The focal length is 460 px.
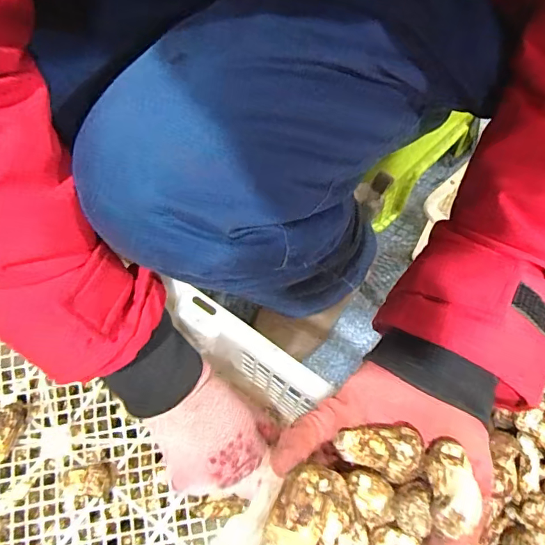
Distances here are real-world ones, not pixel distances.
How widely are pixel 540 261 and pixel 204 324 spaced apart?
224mm

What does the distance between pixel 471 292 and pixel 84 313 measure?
0.221 meters

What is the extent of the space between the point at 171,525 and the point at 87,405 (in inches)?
5.65

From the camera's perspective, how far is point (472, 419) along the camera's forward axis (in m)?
0.264

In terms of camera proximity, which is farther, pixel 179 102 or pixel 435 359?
pixel 435 359

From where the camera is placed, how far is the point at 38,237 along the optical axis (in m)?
0.249

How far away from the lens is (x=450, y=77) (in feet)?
0.939

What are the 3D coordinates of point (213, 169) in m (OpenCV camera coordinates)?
(-0.030, -0.052, 0.230)

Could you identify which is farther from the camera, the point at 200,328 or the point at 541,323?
the point at 200,328

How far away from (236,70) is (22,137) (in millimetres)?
113

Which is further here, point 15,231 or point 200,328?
point 200,328

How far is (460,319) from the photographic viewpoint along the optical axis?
260 millimetres

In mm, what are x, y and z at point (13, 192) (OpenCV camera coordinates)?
(-131, -41, 232)

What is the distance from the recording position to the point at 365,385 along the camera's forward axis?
0.937 feet

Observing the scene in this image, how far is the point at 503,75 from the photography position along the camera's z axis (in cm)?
29.8

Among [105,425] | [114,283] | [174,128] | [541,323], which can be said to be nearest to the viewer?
[174,128]

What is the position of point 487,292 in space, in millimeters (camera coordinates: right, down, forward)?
(121, 11, 256)

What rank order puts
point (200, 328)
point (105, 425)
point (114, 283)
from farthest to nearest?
point (105, 425), point (200, 328), point (114, 283)

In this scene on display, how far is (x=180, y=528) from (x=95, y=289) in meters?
0.278

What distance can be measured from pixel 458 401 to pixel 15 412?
404 mm

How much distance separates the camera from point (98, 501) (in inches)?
17.18

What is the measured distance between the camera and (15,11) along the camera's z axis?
220mm

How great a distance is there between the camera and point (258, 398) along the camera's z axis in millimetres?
454
